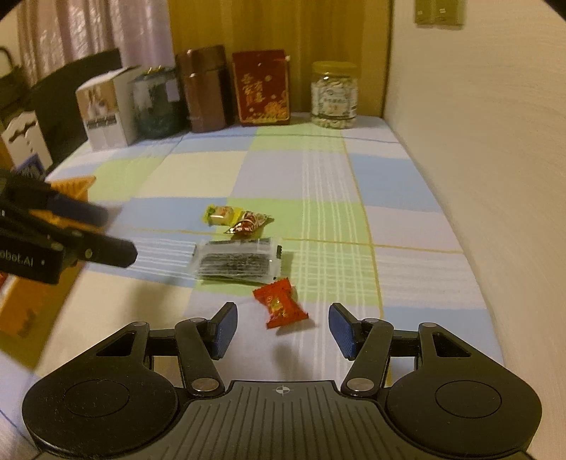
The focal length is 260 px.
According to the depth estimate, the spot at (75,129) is 26 in from the camera.
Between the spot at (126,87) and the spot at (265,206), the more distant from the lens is the spot at (126,87).
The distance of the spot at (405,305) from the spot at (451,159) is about 9 in.
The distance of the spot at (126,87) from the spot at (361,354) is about 27 in.
